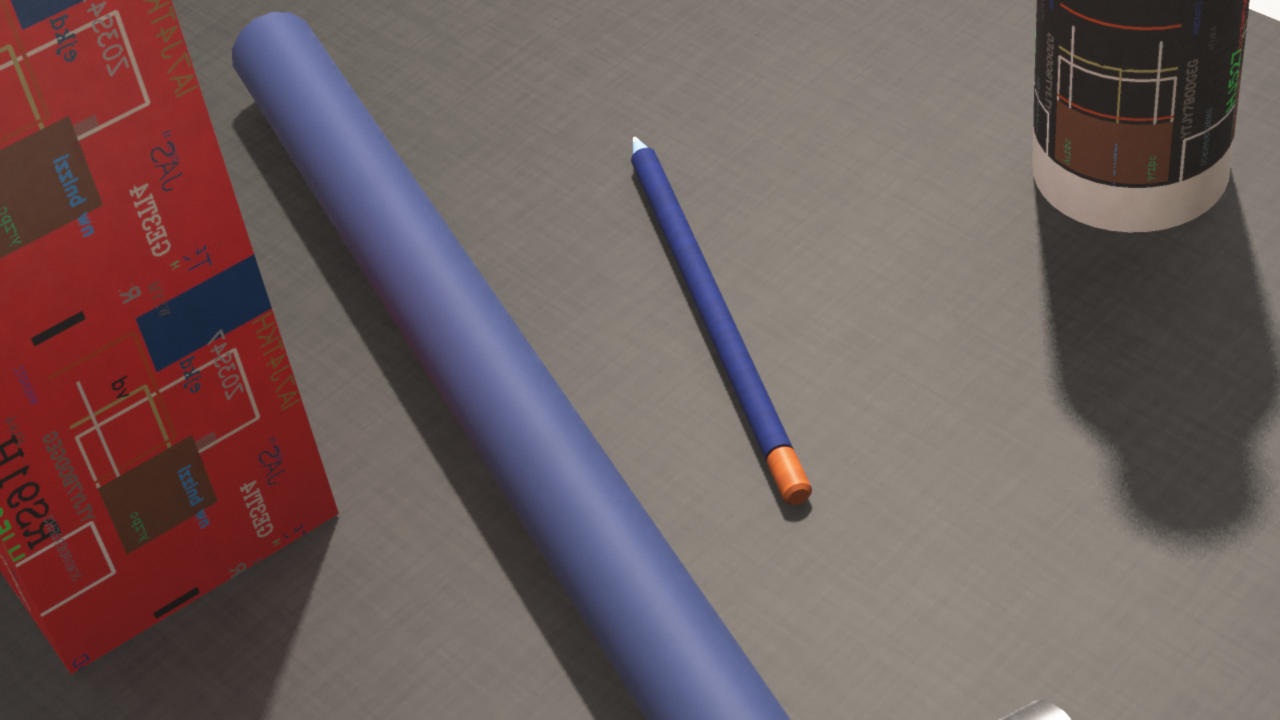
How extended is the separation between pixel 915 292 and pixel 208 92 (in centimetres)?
22.2

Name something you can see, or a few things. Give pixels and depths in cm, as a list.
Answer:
- pen [722, 328]: 52.5 cm

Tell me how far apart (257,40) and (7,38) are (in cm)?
21.9

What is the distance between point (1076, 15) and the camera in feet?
1.653

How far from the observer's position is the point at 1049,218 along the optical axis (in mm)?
550

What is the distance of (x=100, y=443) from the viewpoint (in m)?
0.448

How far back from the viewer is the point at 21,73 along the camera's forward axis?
38.8 cm

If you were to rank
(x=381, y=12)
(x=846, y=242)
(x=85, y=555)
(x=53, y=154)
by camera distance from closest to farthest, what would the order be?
(x=53, y=154) < (x=85, y=555) < (x=846, y=242) < (x=381, y=12)

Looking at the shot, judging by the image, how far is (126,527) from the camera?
466 millimetres

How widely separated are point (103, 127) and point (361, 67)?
225mm

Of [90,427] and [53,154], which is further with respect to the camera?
[90,427]

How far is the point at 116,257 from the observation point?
0.424 m

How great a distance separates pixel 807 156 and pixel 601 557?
0.163m

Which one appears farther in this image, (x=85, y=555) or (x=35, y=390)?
(x=85, y=555)

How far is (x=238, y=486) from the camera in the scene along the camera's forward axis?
1.574 ft

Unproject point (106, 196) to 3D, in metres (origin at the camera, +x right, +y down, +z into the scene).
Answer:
(-0.103, -0.032, 0.414)

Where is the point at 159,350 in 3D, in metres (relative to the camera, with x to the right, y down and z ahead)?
(-0.099, -0.002, 0.444)

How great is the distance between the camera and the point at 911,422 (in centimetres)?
50.6
